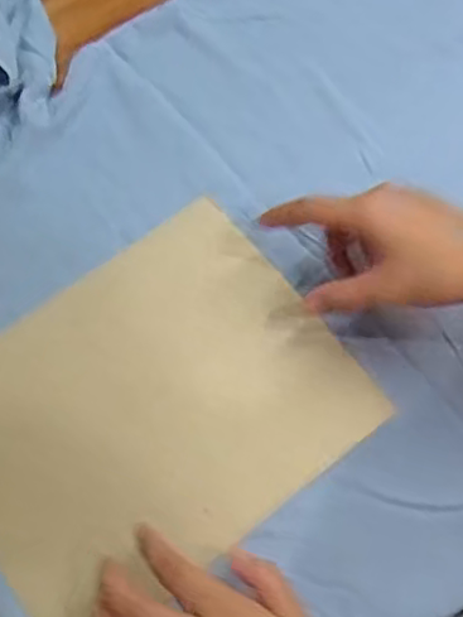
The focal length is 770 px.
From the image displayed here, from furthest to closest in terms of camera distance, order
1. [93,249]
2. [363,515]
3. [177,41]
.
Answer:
[177,41] → [93,249] → [363,515]

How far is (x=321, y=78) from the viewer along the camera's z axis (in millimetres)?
588

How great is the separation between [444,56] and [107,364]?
0.35 metres

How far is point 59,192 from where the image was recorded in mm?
551

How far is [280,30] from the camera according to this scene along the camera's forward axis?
1.986 feet

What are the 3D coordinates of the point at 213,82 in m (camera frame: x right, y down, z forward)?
(-0.014, -0.173, 0.595)

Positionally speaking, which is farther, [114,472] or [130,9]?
[130,9]

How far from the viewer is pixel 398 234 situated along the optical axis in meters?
0.43

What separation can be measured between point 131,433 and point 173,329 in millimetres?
73

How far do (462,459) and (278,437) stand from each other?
0.12 m

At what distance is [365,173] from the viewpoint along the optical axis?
0.56 meters

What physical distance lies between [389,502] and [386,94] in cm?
30.5

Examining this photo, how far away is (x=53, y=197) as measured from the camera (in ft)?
1.80

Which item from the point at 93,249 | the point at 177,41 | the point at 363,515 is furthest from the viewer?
the point at 177,41

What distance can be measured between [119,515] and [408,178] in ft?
1.02

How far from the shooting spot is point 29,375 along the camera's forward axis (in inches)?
19.94

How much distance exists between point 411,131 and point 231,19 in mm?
170

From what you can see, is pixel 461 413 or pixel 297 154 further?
pixel 297 154

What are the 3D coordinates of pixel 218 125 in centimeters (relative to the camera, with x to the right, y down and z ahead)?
(-0.9, -13.7, 58.2)

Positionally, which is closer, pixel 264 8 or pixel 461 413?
pixel 461 413

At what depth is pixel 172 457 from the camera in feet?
1.60

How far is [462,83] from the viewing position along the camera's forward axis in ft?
1.95

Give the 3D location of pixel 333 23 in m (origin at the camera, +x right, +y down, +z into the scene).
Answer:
(0.080, -0.224, 0.610)
